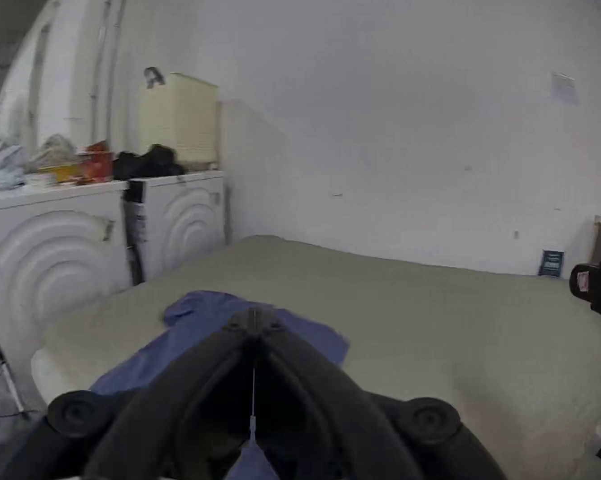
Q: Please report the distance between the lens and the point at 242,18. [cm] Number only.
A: 113.2
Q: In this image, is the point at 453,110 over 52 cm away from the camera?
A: yes
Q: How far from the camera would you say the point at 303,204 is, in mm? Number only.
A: 1369
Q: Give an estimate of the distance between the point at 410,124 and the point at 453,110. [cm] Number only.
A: 23.7
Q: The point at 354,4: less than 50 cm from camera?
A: no
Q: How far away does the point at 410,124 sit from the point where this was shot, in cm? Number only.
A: 108.3
